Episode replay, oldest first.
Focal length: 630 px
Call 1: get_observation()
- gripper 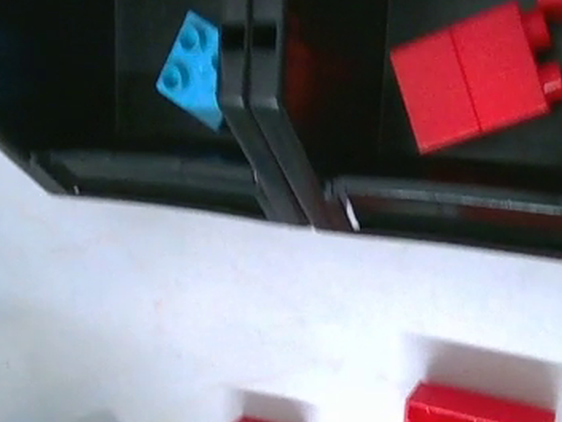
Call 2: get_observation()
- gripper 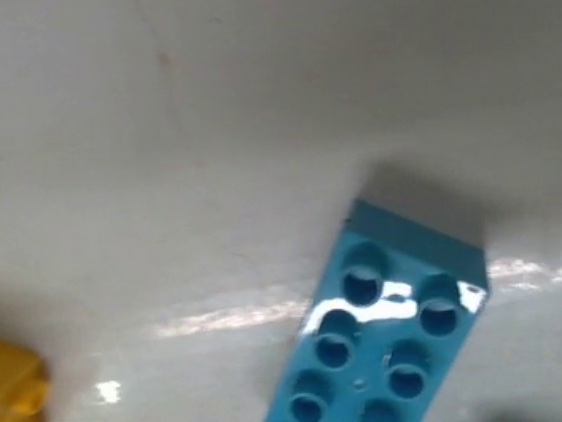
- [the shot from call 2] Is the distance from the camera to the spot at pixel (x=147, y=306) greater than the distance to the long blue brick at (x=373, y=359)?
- Yes
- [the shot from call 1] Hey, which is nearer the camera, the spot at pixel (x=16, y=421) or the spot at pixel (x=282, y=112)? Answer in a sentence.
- The spot at pixel (x=282, y=112) sits closer.
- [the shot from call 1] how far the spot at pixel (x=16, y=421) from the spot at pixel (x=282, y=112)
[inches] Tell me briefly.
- Straight line: 10.5 inches.
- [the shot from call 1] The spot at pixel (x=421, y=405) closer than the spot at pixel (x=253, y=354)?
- Yes
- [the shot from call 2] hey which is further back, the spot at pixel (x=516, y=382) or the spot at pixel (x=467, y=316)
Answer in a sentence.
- The spot at pixel (x=516, y=382) is more distant.
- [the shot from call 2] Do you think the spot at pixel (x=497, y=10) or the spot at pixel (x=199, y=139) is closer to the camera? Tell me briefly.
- The spot at pixel (x=497, y=10), it seems.
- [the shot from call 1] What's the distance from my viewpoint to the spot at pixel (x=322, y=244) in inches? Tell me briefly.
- Somewhere near 9.6 inches.
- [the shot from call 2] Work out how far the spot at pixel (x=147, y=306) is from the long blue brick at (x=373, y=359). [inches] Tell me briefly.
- About 2.5 inches.
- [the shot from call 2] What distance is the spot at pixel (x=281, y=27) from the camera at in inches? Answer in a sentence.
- That's 5.1 inches.
